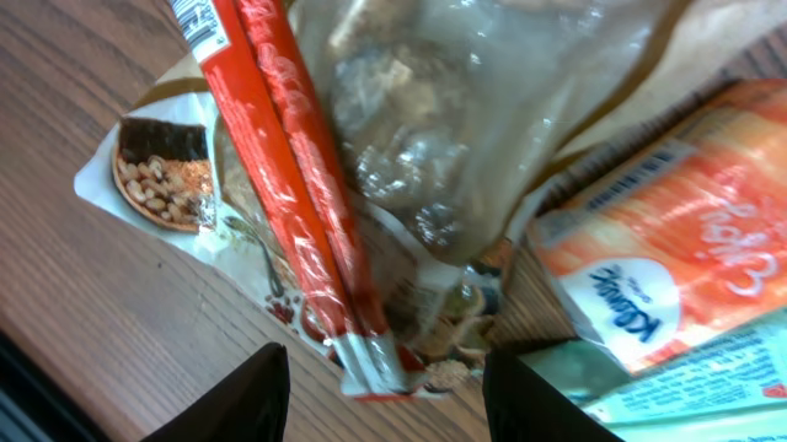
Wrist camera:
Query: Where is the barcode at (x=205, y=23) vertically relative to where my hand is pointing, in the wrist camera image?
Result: Up by 7.4 cm
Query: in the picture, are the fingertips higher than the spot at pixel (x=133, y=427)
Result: Yes
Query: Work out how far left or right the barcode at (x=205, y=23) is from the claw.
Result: Left by 4.4 cm
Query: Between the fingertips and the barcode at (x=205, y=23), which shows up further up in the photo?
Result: The barcode at (x=205, y=23)
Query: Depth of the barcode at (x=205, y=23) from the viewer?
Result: 9.5 cm
